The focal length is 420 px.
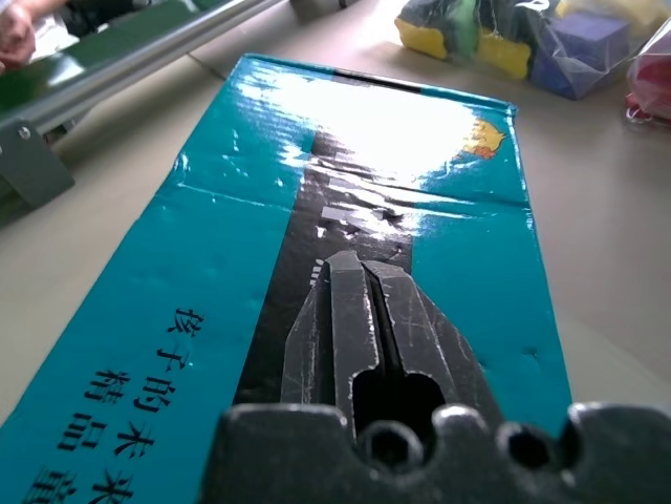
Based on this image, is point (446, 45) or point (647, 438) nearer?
point (647, 438)

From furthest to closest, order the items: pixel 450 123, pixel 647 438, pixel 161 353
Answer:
1. pixel 450 123
2. pixel 161 353
3. pixel 647 438

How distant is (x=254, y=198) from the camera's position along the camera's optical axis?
14.7cm

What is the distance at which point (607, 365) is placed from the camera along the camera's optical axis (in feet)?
0.66

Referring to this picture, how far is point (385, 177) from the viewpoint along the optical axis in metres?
0.16

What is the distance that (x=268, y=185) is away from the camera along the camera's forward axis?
0.15 m

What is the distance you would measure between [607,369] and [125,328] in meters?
0.21

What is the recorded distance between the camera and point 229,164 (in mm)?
158

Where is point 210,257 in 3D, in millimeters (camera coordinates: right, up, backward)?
(-39, -2, -131)

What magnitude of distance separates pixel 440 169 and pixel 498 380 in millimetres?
85

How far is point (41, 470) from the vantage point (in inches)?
3.66

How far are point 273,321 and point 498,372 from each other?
0.06 meters

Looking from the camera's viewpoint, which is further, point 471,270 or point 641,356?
point 641,356

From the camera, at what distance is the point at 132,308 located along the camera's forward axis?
0.391 ft

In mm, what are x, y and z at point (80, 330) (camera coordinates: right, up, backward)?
(-71, -22, -116)

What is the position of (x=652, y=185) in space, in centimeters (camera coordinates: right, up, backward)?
(21.6, 4.5, -27.6)

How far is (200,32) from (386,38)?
20.9 cm

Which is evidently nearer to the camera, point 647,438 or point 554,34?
point 647,438

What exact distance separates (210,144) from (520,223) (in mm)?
121

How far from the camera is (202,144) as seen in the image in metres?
0.16

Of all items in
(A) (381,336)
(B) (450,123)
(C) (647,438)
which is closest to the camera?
(C) (647,438)

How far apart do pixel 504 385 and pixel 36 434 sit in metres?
0.12

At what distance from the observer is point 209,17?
1.364ft
